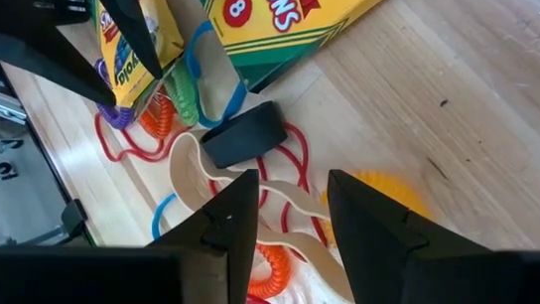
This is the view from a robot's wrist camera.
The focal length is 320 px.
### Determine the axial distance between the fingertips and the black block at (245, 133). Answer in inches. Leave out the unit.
2.0

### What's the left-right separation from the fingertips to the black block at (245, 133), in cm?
left: 1.9

